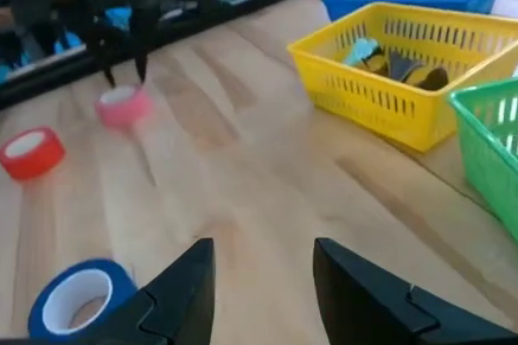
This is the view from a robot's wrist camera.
Coming at the pink roll at pixel <123, 104> from the side opposite the red tape roll at pixel <31, 153>: is that the right or left in the camera image?
right

After rotating this photo by 180 degrees, is the red tape roll at pixel <31, 153> to the right or left of the pink roll at pixel <123, 104>?
right

